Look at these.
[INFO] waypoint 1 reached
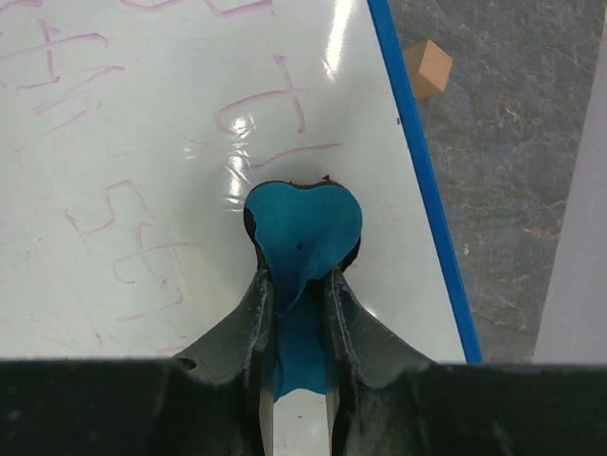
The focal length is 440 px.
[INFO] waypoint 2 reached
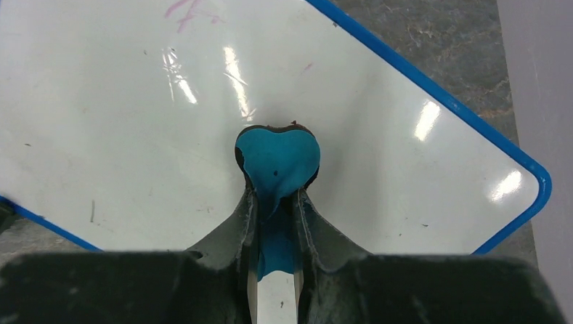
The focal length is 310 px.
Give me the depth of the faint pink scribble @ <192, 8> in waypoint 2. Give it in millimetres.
approx. 153 mm
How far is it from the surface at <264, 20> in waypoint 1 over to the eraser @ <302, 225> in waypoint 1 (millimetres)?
approx. 65 mm
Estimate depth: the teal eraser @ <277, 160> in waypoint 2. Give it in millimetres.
approx. 133 mm
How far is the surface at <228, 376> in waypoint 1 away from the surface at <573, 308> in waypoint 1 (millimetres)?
approx. 534 mm
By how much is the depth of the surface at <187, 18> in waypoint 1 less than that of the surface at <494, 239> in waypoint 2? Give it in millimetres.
41 mm
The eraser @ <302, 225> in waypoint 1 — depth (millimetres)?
approx. 134 mm
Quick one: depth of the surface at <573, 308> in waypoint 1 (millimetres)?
approx. 493 mm
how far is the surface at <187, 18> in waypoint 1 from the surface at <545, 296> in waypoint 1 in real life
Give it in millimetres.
approx. 471 mm
